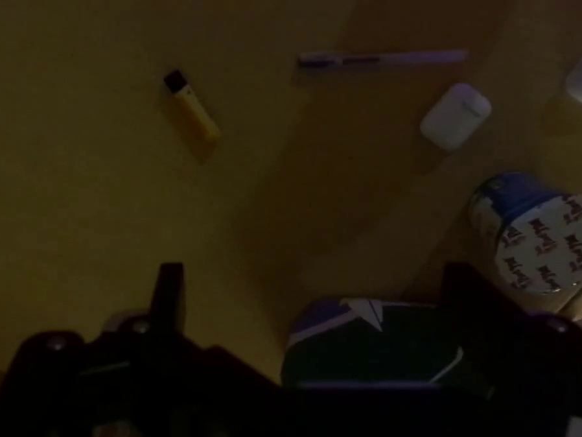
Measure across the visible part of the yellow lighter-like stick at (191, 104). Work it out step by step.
Physical span ≈ 6.8 cm
Edges: (169, 73), (216, 140)
Span in pixels = √((216 - 169)² + (140 - 73)²) = 82 px
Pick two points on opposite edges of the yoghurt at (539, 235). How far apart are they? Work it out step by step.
Physical span ≈ 9.5 cm
Edges: (520, 293), (556, 190)
Span in pixels = √((556 - 520)² + (293 - 190)²) = 109 px
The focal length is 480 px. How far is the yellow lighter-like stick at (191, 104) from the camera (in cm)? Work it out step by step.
Depth = focal length · physical span / span in pixels = 480 · 6.8 / 82 = 39.8 cm
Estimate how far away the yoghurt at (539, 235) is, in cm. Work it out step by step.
Depth = focal length · physical span / span in pixels = 480 · 9.5 / 109 = 41.8 cm
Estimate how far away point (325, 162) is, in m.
0.450
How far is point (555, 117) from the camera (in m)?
0.428
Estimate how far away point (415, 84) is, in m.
0.413
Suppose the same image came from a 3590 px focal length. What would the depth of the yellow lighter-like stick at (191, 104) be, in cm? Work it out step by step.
Depth = focal length · physical span / span in pixels = 3590 · 6.8 / 82 = 297.7 cm
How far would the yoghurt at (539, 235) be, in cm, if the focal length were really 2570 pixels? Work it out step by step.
Depth = focal length · physical span / span in pixels = 2570 · 9.5 / 109 = 224.0 cm
